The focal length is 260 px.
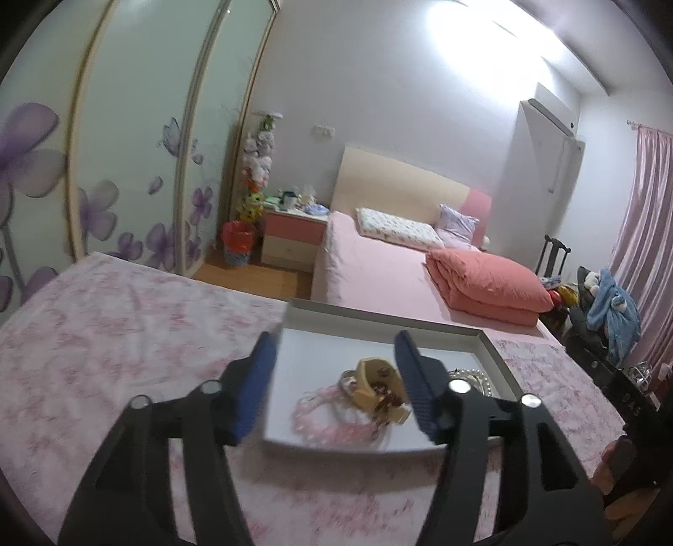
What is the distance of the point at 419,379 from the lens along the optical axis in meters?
0.09

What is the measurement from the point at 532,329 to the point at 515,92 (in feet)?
7.73

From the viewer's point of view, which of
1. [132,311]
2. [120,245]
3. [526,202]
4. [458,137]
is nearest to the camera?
[132,311]

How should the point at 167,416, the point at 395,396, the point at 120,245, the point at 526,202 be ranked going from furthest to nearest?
the point at 526,202 → the point at 120,245 → the point at 395,396 → the point at 167,416

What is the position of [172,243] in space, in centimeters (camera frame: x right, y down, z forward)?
(-98.4, -18.4, 132.6)

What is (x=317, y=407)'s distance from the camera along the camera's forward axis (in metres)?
0.24

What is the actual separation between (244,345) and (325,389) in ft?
0.37

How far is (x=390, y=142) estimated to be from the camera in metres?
1.97

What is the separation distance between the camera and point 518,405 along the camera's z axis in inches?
2.43

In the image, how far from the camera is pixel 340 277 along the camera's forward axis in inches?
47.35

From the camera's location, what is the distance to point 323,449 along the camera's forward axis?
0.17m

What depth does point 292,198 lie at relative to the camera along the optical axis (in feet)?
6.45

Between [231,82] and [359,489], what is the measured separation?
6.823 ft

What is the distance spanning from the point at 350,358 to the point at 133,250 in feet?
3.83

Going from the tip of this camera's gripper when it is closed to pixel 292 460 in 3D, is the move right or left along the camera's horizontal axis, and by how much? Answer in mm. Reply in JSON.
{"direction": "left", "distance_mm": 38}

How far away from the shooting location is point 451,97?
1765 mm

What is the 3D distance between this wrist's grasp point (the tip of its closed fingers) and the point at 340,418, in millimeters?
150

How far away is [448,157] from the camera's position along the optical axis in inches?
79.62

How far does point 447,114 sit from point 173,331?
2.49m

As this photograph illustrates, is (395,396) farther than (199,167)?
No

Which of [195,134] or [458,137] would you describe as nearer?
[195,134]

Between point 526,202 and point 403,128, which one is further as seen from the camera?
point 526,202

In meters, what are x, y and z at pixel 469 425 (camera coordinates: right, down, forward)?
(0.038, 0.043, 0.058)

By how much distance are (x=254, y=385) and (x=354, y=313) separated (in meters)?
0.29

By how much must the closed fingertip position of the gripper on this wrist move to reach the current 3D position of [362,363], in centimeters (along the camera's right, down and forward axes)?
(2.9, 6.3, 14.1)

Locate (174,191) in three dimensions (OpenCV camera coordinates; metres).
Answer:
(-0.912, -0.467, 1.202)

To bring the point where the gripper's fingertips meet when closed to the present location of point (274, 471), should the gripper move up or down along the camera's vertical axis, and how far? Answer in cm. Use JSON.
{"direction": "down", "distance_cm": 13.3}
